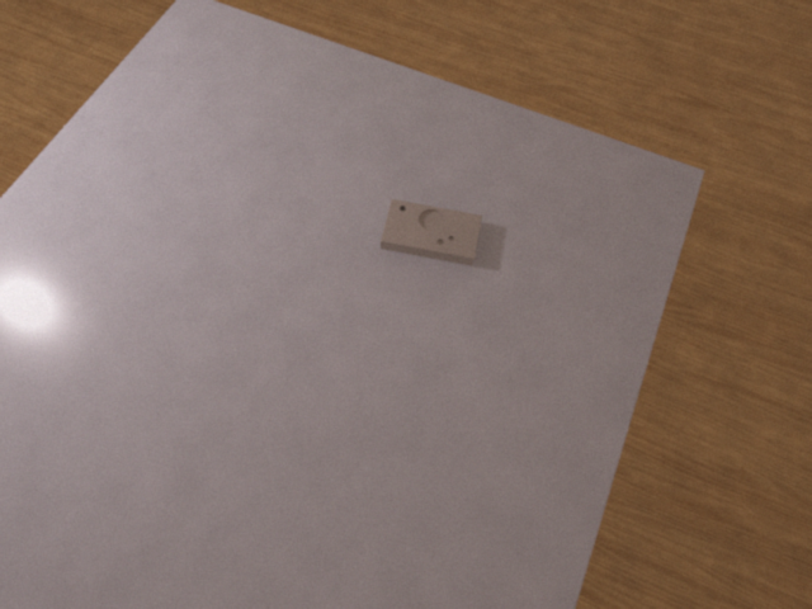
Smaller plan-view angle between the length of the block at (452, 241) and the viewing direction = 82 deg
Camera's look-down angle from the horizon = 63 deg
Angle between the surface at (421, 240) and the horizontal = 0 deg
